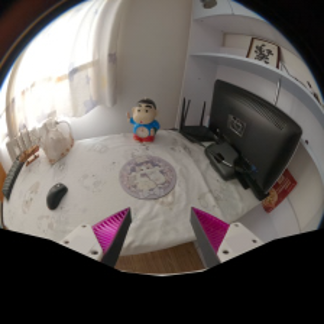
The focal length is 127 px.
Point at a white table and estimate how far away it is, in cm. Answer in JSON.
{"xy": [101, 181], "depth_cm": 44.4}
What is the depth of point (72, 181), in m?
0.414
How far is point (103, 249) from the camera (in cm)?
6.6
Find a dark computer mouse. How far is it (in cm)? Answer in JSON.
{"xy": [57, 194], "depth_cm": 32.8}
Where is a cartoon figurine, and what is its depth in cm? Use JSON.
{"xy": [145, 122], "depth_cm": 55.4}
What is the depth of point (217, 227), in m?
0.098
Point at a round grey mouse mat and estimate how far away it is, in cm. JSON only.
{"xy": [146, 177], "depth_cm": 48.8}
